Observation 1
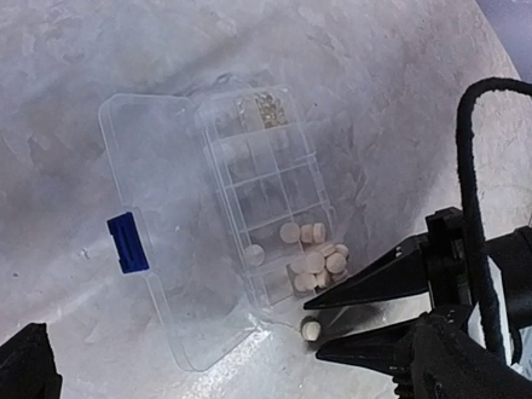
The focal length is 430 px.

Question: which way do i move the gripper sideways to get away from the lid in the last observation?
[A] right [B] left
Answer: A

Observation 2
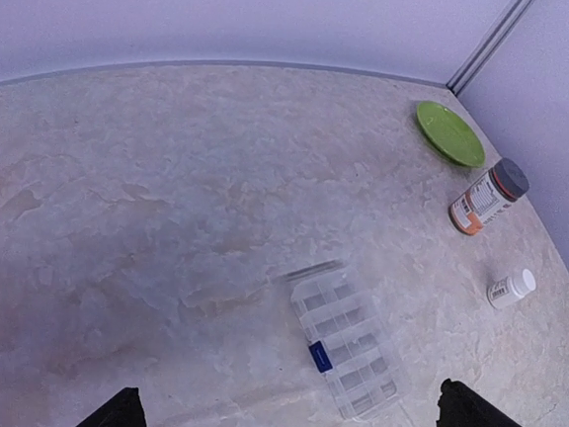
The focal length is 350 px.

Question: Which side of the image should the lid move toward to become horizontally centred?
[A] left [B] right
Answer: A

